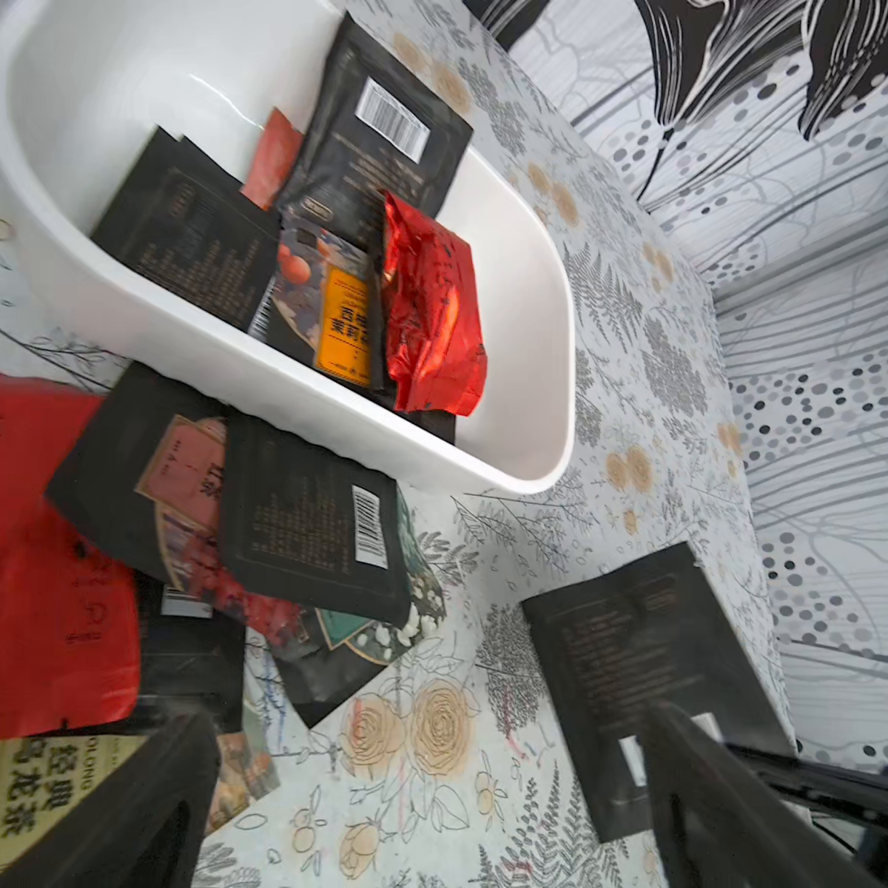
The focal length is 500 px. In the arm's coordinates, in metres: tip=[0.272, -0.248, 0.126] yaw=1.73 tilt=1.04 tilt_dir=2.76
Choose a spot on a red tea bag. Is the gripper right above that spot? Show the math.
Red tea bag: pixel (278, 146)
Going straight down, the gripper lands at: (220, 698)
Offset right in the image: about -0.004 m
Offset up in the image: about 0.223 m
Image right, in the arm's axes = (cos(yaw), sin(yaw)) = (cos(1.73), sin(1.73)) = (-0.159, 0.987)
Image up, in the arm's axes = (-sin(yaw), cos(yaw)) = (-0.987, -0.159)
Move = offset right * image right + offset up * image up = -0.004 * (-0.159, 0.987) + 0.223 * (-0.987, -0.159) = (-0.219, -0.039) m
Goal = tip + move = (0.272, -0.248) + (-0.219, -0.039) = (0.053, -0.287) m
Distance to move = sqrt((-0.219)^2 + (-0.039)^2) = 0.222 m
Lined up (within 0.02 m)? 0.222 >= 0.02, so no
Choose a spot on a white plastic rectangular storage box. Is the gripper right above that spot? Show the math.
White plastic rectangular storage box: pixel (95, 72)
Going straight down, the gripper lands at: (220, 698)
Offset right in the image: about -0.075 m
Offset up in the image: about 0.193 m
Image right, in the arm's axes = (cos(yaw), sin(yaw)) = (cos(1.73), sin(1.73)) = (-0.159, 0.987)
Image up, in the arm's axes = (-sin(yaw), cos(yaw)) = (-0.987, -0.159)
Move = offset right * image right + offset up * image up = -0.075 * (-0.159, 0.987) + 0.193 * (-0.987, -0.159) = (-0.179, -0.105) m
Goal = tip + move = (0.272, -0.248) + (-0.179, -0.105) = (0.093, -0.353) m
Distance to move = sqrt((-0.179)^2 + (-0.105)^2) = 0.208 m
Lined up (within 0.02 m)? 0.208 >= 0.02, so no
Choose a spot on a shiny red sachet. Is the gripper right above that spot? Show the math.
Shiny red sachet: pixel (436, 359)
Going straight down, the gripper lands at: (220, 698)
Offset right in the image: about 0.060 m
Offset up in the image: about 0.122 m
Image right, in the arm's axes = (cos(yaw), sin(yaw)) = (cos(1.73), sin(1.73)) = (-0.159, 0.987)
Image up, in the arm's axes = (-sin(yaw), cos(yaw)) = (-0.987, -0.159)
Move = offset right * image right + offset up * image up = 0.060 * (-0.159, 0.987) + 0.122 * (-0.987, -0.159) = (-0.130, 0.040) m
Goal = tip + move = (0.272, -0.248) + (-0.130, 0.040) = (0.142, -0.208) m
Distance to move = sqrt((-0.130)^2 + 0.040^2) = 0.136 m
Lined up (within 0.02 m)? 0.136 >= 0.02, so no
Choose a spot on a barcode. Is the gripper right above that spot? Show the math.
Barcode: pixel (382, 112)
Going straight down, the gripper lands at: (220, 698)
Offset right in the image: about 0.025 m
Offset up in the image: about 0.228 m
Image right, in the arm's axes = (cos(yaw), sin(yaw)) = (cos(1.73), sin(1.73)) = (-0.159, 0.987)
Image up, in the arm's axes = (-sin(yaw), cos(yaw)) = (-0.987, -0.159)
Move = offset right * image right + offset up * image up = 0.025 * (-0.159, 0.987) + 0.228 * (-0.987, -0.159) = (-0.229, -0.012) m
Goal = tip + move = (0.272, -0.248) + (-0.229, -0.012) = (0.043, -0.260) m
Distance to move = sqrt((-0.229)^2 + (-0.012)^2) = 0.229 m
Lined up (within 0.02 m)? 0.229 >= 0.02, so no
